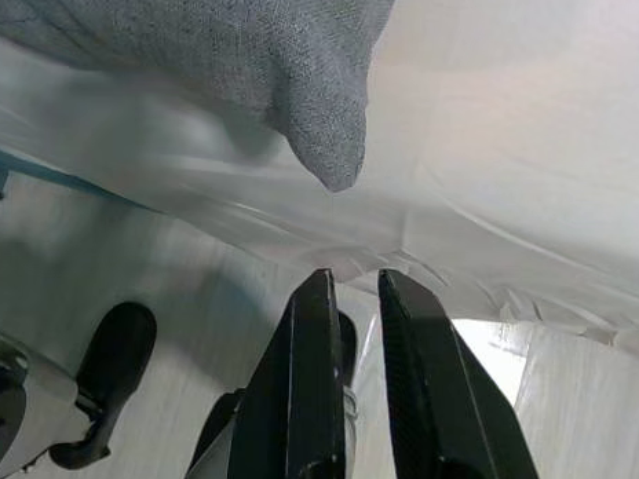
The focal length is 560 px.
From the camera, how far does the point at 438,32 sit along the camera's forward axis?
0.748ft

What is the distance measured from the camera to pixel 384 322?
0.102 metres

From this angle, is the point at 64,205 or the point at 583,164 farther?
the point at 64,205

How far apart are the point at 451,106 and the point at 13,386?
1.036 ft

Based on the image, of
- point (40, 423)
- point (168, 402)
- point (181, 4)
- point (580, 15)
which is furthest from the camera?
point (168, 402)

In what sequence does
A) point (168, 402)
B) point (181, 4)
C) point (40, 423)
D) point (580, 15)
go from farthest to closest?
point (168, 402) > point (40, 423) > point (580, 15) > point (181, 4)

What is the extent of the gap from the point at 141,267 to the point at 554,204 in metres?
0.554

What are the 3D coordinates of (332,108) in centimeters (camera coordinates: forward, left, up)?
(14.4, -0.3, 3.5)

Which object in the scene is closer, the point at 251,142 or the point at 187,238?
the point at 251,142

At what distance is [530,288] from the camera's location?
10.98 inches

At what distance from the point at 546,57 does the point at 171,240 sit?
54.1 cm

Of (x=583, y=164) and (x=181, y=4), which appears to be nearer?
(x=181, y=4)

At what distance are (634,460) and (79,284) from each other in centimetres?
70.8

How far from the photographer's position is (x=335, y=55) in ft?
0.457

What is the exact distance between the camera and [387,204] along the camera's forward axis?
251 millimetres

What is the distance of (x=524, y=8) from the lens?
0.732 feet

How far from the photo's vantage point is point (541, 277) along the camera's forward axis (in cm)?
26.4

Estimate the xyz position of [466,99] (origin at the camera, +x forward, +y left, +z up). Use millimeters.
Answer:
(230, -61, 59)

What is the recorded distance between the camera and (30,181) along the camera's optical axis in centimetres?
69.2

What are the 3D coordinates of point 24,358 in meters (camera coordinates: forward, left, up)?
(0.408, 0.218, -0.087)

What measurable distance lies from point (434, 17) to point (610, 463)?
0.654m

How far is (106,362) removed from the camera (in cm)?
64.1
